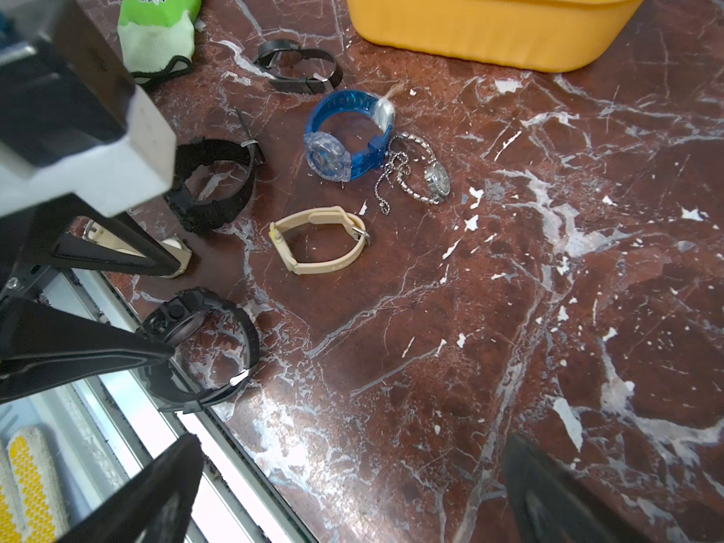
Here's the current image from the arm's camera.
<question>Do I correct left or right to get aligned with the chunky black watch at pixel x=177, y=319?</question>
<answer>My answer: left.</answer>
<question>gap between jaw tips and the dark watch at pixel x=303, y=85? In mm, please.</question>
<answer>Something like 277 mm.</answer>
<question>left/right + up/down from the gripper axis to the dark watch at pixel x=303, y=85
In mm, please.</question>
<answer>Move the gripper 44 mm left and 106 mm up.</answer>
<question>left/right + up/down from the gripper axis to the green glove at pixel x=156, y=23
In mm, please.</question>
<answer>Move 215 mm left and 167 mm up.</answer>
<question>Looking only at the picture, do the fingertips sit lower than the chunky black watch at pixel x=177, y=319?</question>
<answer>Yes.</answer>
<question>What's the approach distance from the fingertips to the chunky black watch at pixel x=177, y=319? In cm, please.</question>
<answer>About 9.5 cm.</answer>
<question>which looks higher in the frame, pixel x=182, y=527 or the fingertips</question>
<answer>The fingertips are higher in the frame.</answer>
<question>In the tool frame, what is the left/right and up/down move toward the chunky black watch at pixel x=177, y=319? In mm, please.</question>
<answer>Move 109 mm left and 21 mm down.</answer>
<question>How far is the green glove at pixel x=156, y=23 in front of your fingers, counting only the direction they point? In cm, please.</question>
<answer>It's 34.9 cm.</answer>
